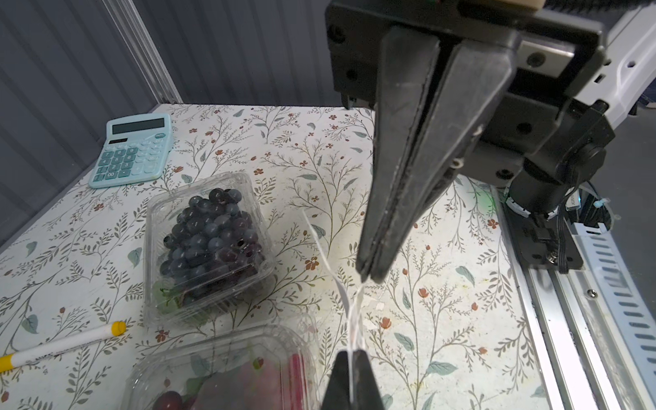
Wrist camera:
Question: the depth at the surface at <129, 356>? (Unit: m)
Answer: 0.319 meters

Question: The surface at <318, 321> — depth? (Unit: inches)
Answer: 12.5 inches

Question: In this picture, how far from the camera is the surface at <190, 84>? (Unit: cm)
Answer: 73.3 centimeters

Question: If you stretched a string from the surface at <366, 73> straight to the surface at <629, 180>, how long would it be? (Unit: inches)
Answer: 20.3 inches

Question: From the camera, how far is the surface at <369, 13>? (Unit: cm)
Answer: 10.2 centimeters

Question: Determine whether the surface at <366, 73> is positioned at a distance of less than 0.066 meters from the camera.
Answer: no

